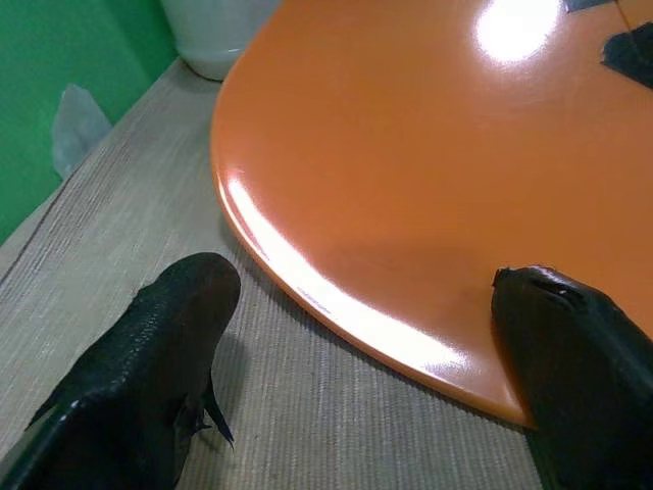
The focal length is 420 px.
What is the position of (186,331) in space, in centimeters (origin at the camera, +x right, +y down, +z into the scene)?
(-2.5, 1.5, 7.3)

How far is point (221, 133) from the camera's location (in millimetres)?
137

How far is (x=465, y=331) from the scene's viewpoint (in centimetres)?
10.1

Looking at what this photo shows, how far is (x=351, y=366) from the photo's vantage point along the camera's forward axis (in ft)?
0.352

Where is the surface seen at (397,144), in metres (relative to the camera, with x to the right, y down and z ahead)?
(0.022, -0.032, 0.136)

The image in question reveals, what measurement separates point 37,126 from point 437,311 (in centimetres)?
18.2

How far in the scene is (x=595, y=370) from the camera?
0.221ft

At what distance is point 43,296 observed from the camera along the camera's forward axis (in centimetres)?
14.9

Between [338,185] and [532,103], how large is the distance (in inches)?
2.74

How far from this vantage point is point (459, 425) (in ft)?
0.310

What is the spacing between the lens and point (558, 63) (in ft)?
0.456

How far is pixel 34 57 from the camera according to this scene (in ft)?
0.584

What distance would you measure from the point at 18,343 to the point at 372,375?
0.381ft

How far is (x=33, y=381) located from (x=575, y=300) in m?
0.145

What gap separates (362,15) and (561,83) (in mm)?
73

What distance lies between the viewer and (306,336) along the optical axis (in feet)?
0.383

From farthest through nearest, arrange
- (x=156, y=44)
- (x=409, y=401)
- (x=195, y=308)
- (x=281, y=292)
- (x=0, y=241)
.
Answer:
(x=156, y=44) > (x=0, y=241) > (x=281, y=292) > (x=409, y=401) > (x=195, y=308)

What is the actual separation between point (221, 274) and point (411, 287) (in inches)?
1.92

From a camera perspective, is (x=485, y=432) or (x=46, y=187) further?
(x=46, y=187)

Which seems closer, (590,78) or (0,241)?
(590,78)

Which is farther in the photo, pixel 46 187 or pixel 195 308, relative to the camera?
pixel 46 187

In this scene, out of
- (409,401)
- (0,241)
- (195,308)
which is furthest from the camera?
(0,241)

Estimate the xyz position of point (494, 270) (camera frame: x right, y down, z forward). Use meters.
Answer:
(0.044, 0.007, 0.112)
